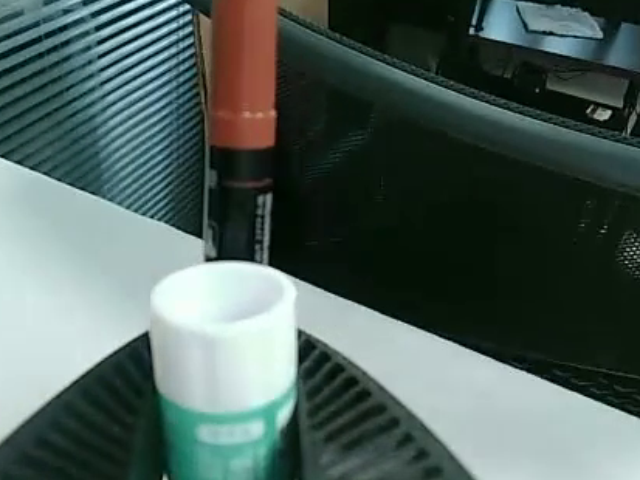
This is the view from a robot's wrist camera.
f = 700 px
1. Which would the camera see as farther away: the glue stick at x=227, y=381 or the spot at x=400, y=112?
The spot at x=400, y=112
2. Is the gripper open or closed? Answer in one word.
Closed
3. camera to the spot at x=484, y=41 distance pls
Approx. 1091 millimetres
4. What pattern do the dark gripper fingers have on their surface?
Parallel ridges or slats
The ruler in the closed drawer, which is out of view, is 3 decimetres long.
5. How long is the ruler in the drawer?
The ruler in the drawer is 3 decimetres long.
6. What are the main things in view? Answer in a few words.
Glue stick, marker, white table, black chair, blinds
